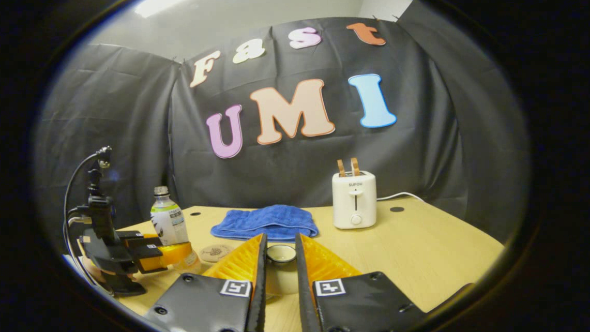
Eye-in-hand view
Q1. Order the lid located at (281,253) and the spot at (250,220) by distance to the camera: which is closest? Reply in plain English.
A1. Pretty sure it's the lid located at (281,253).

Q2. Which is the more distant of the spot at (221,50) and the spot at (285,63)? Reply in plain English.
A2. I'd go with the spot at (221,50).

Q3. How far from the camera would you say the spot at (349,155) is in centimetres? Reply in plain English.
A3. Approximately 79.4 cm.

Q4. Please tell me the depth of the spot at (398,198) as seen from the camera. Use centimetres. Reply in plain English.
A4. 68.7 cm, roughly.

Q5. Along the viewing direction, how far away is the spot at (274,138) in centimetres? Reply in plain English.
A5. I'd say 84.7 cm.

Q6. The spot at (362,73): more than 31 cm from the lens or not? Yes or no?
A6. Yes.

